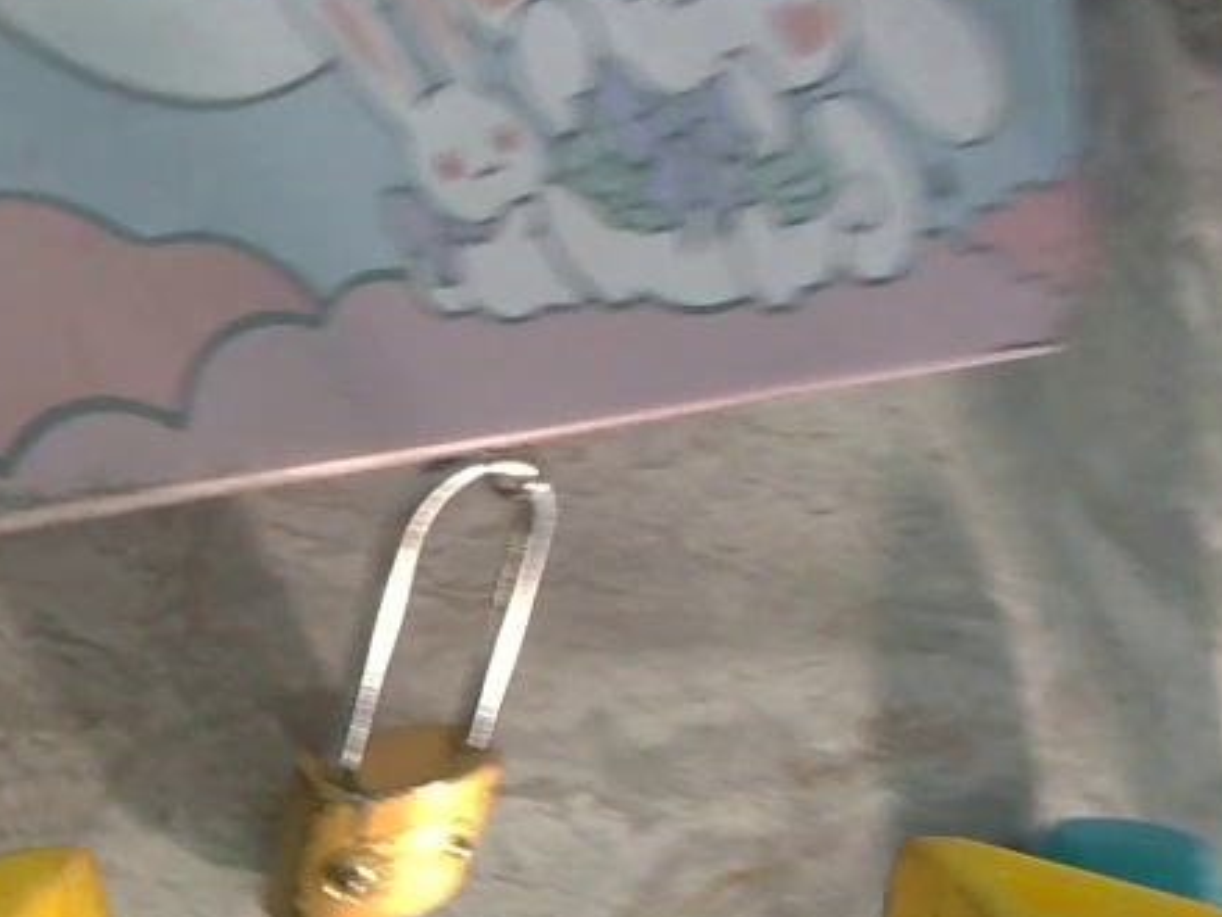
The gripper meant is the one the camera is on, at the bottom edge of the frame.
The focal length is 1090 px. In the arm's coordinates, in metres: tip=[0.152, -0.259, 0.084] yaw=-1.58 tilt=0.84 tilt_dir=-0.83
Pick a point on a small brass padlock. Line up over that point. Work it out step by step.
Small brass padlock: at (384, 840)
Where the gripper would land: (165, 788)
Gap right in the image: about 0.022 m
Gap up in the image: about -0.007 m
Image right, in the arm's axes = (cos(yaw), sin(yaw)) = (cos(-1.58), sin(-1.58)) = (-0.009, -1.000)
Image up, in the arm's axes = (-sin(yaw), cos(yaw)) = (1.000, -0.009)
Move = gap right * image right + gap up * image up = 0.022 * (-0.009, -1.000) + (-0.007) * (1.000, -0.009) = (-0.007, -0.022) m
New position = tip + move = (0.152, -0.259) + (-0.007, -0.022) = (0.145, -0.281) m
Length of the move = sqrt((-0.007)^2 + (-0.022)^2) = 0.023 m
Lined up before moving (within 0.02 m)? 0.023 >= 0.02, so no
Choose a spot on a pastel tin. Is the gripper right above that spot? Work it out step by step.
Pastel tin: at (409, 134)
Where the gripper would land: (165, 788)
Gap right in the image: about -0.014 m (measured in the arm's xy plane; from this camera angle, the point appears right of the landing spot)
Gap up in the image: about 0.062 m
Image right, in the arm's axes = (cos(yaw), sin(yaw)) = (cos(-1.58), sin(-1.58)) = (-0.009, -1.000)
Image up, in the arm's axes = (-sin(yaw), cos(yaw)) = (1.000, -0.009)
Move = gap right * image right + gap up * image up = -0.014 * (-0.009, -1.000) + 0.062 * (1.000, -0.009) = (0.062, 0.013) m
New position = tip + move = (0.152, -0.259) + (0.062, 0.013) = (0.214, -0.246) m
Length of the move = sqrt(0.062^2 + 0.013^2) = 0.063 m
Lined up (within 0.02 m)? 0.063 >= 0.02, so no
